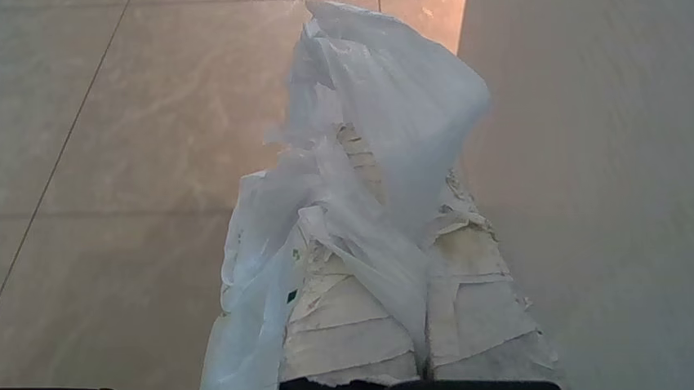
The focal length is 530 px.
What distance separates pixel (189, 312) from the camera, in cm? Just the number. 77.7
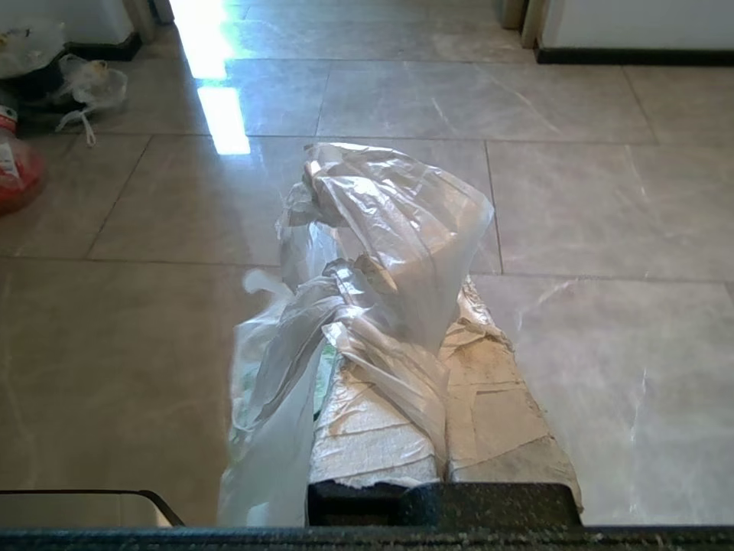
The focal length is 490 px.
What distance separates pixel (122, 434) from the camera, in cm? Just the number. 75.0
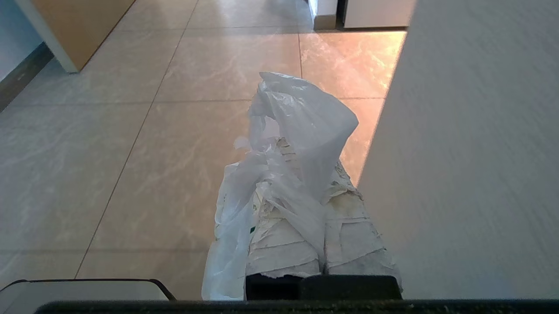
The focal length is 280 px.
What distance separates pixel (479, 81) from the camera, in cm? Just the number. 18.3
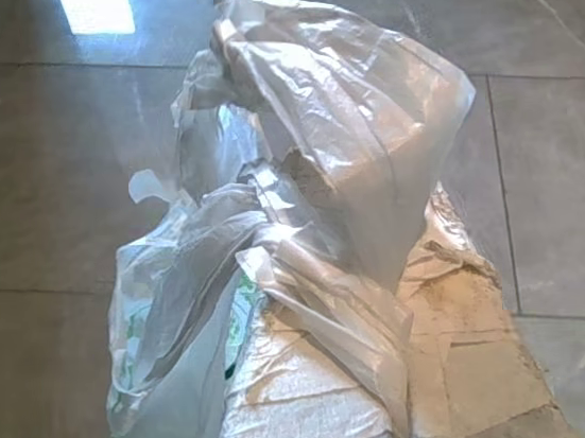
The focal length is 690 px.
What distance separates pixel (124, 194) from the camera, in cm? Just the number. 93.5
